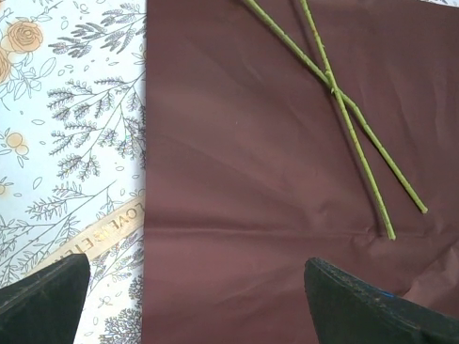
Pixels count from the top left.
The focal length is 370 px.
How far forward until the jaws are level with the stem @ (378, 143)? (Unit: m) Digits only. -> 0.231
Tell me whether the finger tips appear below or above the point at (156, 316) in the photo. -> Above.
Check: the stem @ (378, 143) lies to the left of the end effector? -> No.
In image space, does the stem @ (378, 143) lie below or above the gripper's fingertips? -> Above.
